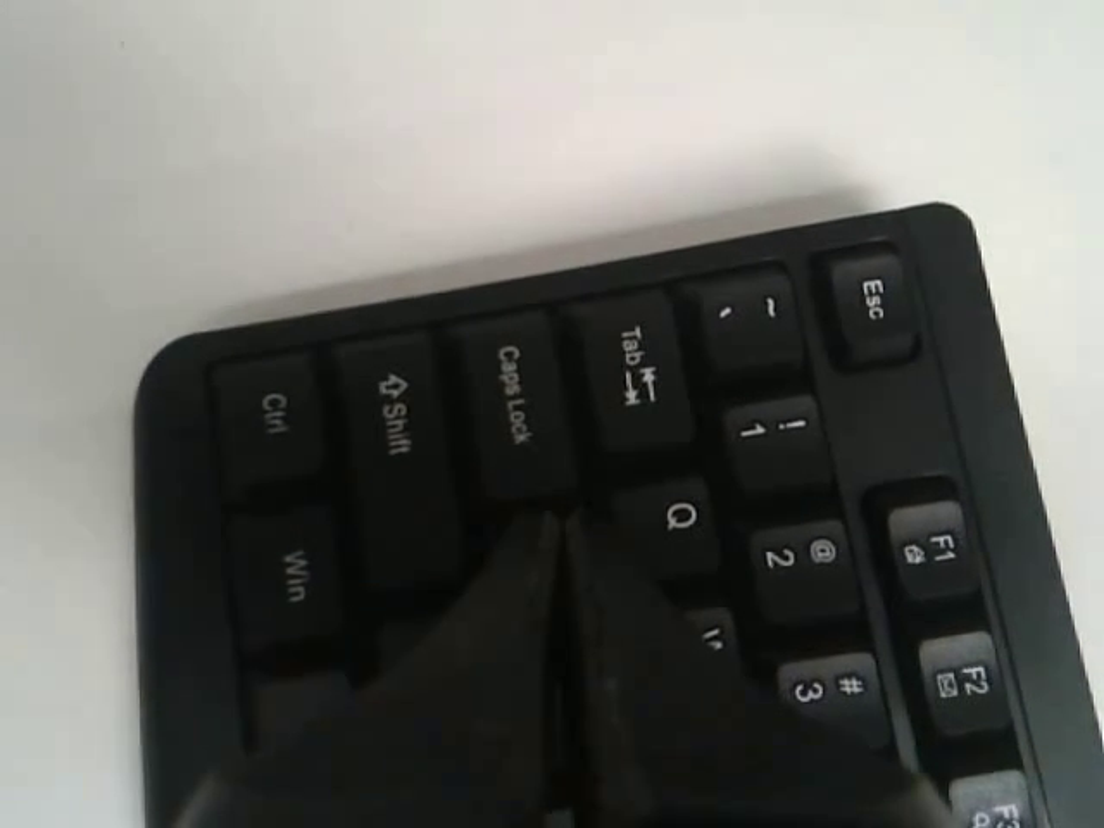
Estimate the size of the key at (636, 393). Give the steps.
Actual size ≈ 2.4 cm
Edges: (618, 300), (647, 448)
Apparent size = √((647 - 618)² + (448 - 300)²) = 151 px
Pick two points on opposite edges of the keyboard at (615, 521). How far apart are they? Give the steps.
Actual size ≈ 14.0 cm
Edges: (136, 528), (1043, 516)
Apparent size = √((1043 - 136)² + (528 - 516)²) = 907 px
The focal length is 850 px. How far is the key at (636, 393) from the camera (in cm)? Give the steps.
Depth = focal length · actual size / apparent size = 850 · 2.4 / 151 = 13.5 cm
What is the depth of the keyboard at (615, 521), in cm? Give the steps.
Depth = focal length · actual size / apparent size = 850 · 14.0 / 907 = 13.1 cm
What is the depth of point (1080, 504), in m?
0.147
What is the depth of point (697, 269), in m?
0.136
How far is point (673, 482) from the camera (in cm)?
12.9
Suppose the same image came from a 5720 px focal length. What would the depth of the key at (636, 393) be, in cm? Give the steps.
Depth = focal length · actual size / apparent size = 5720 · 2.4 / 151 = 90.9 cm
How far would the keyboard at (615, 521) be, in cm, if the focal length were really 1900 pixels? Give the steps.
Depth = focal length · actual size / apparent size = 1900 · 14.0 / 907 = 29.3 cm
